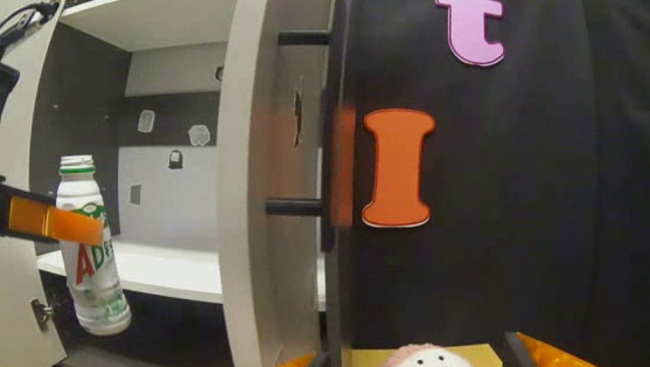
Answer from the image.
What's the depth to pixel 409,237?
85.8 centimeters.
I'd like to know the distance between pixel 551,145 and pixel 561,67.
26.1 centimeters.
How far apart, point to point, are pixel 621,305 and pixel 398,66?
91.8 centimeters.
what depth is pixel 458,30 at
84.5 centimeters.
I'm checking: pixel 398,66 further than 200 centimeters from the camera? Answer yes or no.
No.
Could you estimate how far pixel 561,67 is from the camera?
81.4 centimeters.
